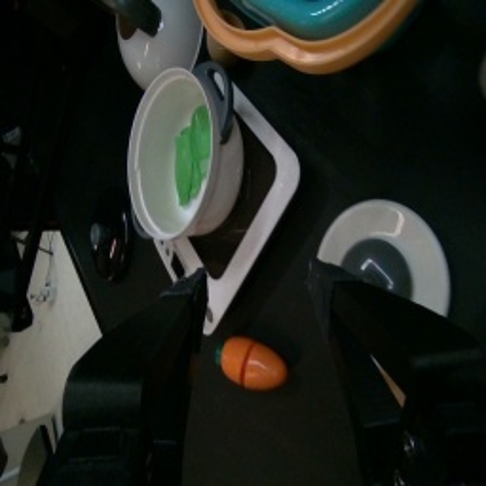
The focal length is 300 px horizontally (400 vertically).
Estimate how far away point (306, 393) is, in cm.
26.9
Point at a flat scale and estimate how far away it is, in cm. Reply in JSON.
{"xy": [253, 205], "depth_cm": 27.6}
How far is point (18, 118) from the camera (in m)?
0.74
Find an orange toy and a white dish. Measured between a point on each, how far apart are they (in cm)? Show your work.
Orange toy: at (253, 361), depth ≈ 27.5 cm
White dish: at (386, 257), depth ≈ 23.0 cm
Gap across the image ≈ 12.6 cm
Depth gap = 27.5 - 23.0 = 4.5 cm
Total distance = √(gap across the image² + depth gap²) = √(12.6² + 4.5²) = 13.4 cm
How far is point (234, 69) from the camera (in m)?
0.34
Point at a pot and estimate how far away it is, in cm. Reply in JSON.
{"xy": [158, 168], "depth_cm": 31.9}
